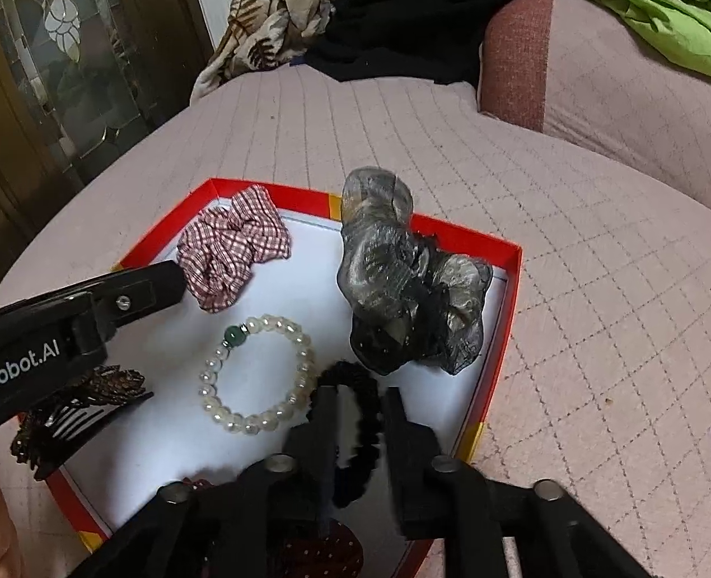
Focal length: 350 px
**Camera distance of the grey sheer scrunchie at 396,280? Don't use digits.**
fourteen centimetres

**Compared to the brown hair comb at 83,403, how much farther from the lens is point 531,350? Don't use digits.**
five centimetres

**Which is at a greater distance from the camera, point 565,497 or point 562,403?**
point 562,403

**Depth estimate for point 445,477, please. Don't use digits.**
seven centimetres

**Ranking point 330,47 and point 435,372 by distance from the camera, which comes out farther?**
point 330,47

